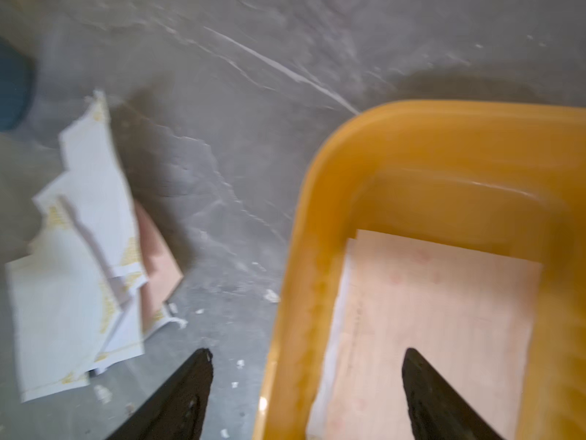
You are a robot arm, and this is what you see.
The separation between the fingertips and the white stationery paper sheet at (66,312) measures thirty-two centimetres.
